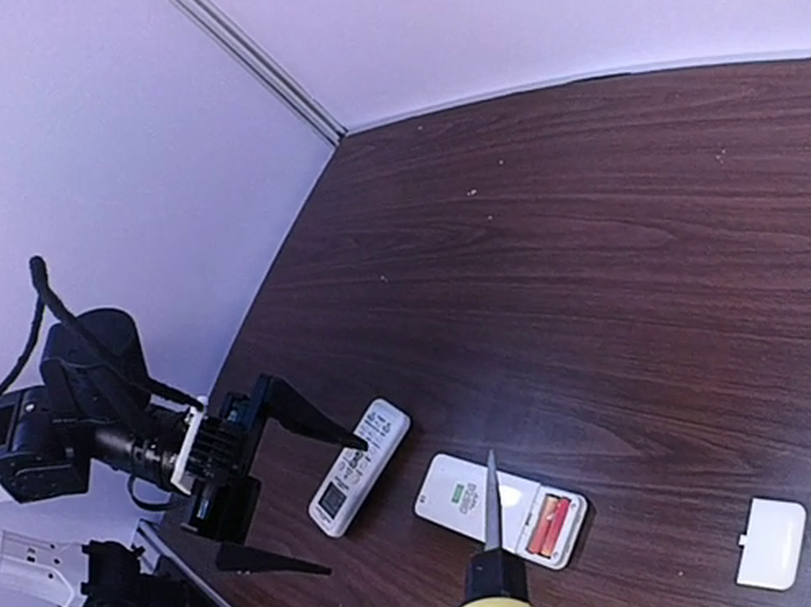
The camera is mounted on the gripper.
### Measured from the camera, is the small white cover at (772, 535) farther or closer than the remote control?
closer

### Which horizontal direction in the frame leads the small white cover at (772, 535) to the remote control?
left

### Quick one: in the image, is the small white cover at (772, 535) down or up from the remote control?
down

